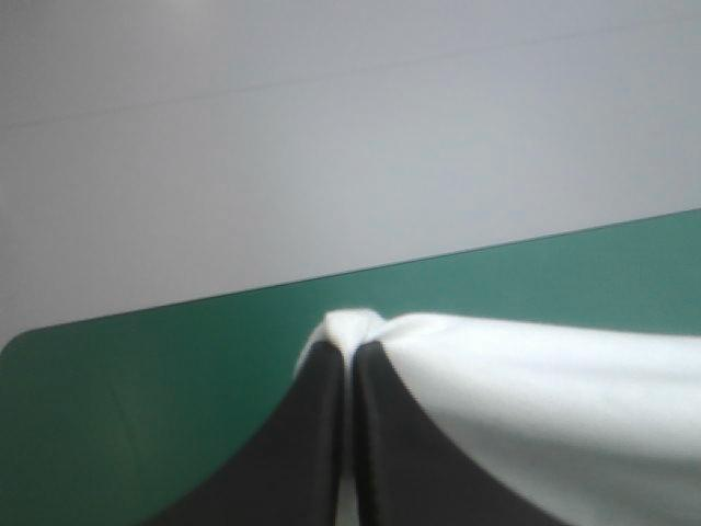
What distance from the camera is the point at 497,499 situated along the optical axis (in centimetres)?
6.4

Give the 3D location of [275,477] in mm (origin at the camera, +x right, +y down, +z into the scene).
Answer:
(-9, 30, 68)

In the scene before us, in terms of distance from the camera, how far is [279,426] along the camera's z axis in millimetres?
82

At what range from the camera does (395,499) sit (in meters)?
0.063

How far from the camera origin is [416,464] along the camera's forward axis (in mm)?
72

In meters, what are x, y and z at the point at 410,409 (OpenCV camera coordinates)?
(0.010, 0.028, 0.087)

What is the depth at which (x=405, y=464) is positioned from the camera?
7.2 centimetres

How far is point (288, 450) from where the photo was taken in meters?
0.075

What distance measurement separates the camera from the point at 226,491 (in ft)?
0.213

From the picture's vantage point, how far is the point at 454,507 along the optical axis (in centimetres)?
6.1

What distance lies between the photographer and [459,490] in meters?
0.065
